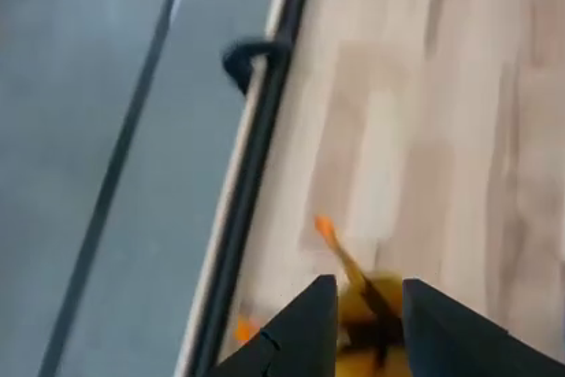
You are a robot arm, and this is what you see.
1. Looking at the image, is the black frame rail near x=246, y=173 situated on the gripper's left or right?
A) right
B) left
B) left
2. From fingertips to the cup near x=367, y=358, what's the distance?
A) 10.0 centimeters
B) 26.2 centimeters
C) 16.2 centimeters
C) 16.2 centimeters
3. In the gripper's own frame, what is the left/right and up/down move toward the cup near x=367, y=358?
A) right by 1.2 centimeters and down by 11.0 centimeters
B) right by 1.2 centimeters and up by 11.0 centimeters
A) right by 1.2 centimeters and down by 11.0 centimeters
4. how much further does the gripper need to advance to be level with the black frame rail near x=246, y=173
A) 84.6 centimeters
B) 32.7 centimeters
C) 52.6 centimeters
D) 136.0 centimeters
B) 32.7 centimeters
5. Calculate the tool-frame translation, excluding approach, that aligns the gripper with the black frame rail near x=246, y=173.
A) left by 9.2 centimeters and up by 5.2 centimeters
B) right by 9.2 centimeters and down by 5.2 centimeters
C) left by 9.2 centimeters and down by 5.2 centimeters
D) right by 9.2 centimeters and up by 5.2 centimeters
C) left by 9.2 centimeters and down by 5.2 centimeters
